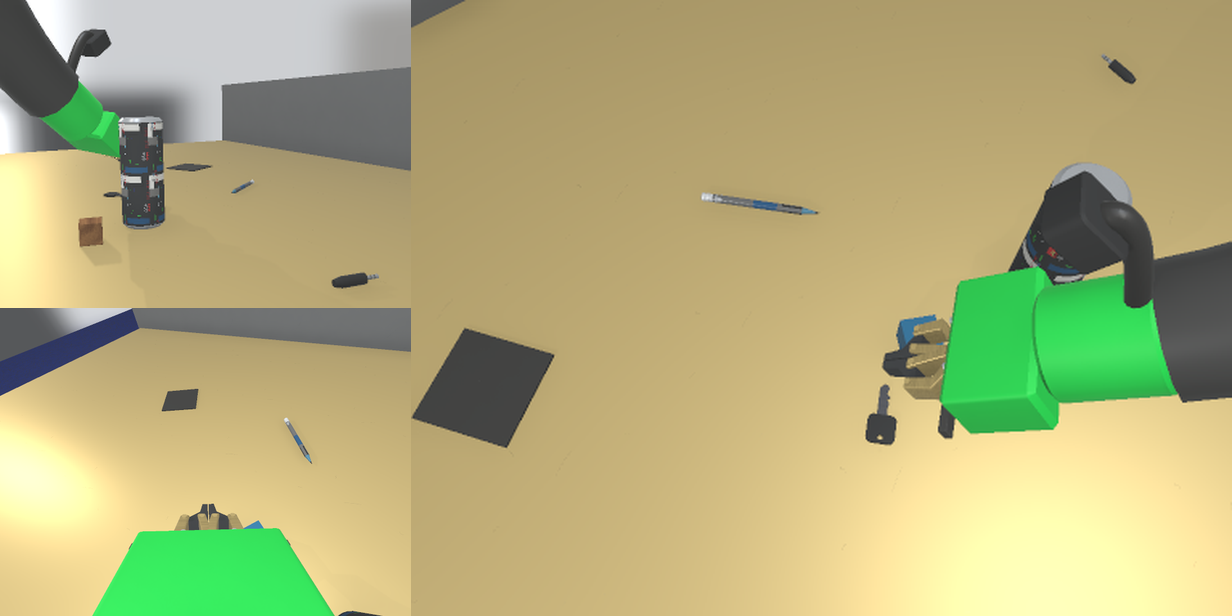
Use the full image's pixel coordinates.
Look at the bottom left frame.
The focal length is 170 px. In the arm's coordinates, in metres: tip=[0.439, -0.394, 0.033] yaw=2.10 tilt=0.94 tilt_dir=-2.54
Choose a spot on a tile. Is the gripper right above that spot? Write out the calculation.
Tile: pixel (180, 400)
Going straight down, the gripper lands at: (213, 526)
Gap right in the picture ~ -0.062 m
Gap up in the picture ~ 0.291 m
Picture right, in the arm's axes = (cos(yaw), sin(yaw)) = (cos(2.10), sin(2.10)) = (-0.505, 0.863)
Picture up, in the arm's axes = (-sin(yaw), cos(yaw)) = (-0.863, -0.505)
Move = gap right * picture right + gap up * picture up = -0.062 * (-0.505, 0.863) + 0.291 * (-0.863, -0.505) = (-0.220, -0.200) m
New position = tip + move = (0.439, -0.394) + (-0.220, -0.200) = (0.219, -0.594) m
Distance to move = sqrt((-0.220)**2 + (-0.200)**2) = 0.297 m
Lined up (within 0.02 m)? 0.297 >= 0.02, so no
